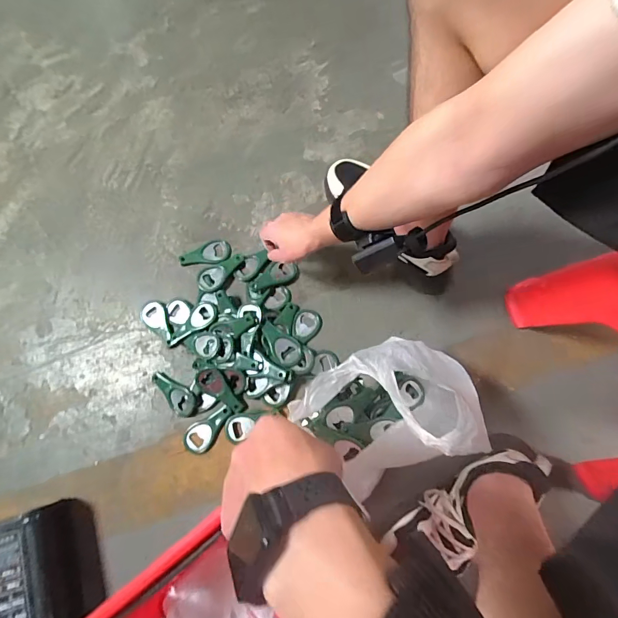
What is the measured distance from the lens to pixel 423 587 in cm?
16.4

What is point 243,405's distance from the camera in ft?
2.06

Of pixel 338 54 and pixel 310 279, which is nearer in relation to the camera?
pixel 310 279

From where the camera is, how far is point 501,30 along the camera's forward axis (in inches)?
10.06

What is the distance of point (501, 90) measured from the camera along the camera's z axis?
0.26 metres

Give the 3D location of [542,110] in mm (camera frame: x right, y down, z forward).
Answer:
(146, -124, 236)

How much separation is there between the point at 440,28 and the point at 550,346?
0.56 metres

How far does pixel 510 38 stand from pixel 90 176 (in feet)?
2.51

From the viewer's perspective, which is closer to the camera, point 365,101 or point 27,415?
point 27,415

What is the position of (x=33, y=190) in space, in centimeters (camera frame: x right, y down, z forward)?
(-54.8, -23.6, 75.1)

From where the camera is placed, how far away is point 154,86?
2.648ft

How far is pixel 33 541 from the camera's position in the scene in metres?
0.53

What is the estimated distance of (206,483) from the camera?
1.995ft

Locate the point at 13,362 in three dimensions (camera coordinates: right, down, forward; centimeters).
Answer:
(-51.7, 9.4, 65.9)

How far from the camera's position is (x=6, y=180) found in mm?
752

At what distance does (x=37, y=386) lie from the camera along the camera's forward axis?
0.65 m

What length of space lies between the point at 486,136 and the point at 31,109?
940 millimetres

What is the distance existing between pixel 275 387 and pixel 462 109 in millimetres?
474

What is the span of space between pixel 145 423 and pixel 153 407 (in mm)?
27

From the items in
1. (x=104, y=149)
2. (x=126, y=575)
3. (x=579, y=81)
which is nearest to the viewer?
(x=579, y=81)

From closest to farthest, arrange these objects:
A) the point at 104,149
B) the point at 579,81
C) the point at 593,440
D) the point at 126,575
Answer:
the point at 579,81 < the point at 126,575 < the point at 593,440 < the point at 104,149

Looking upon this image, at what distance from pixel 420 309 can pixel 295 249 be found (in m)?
0.27
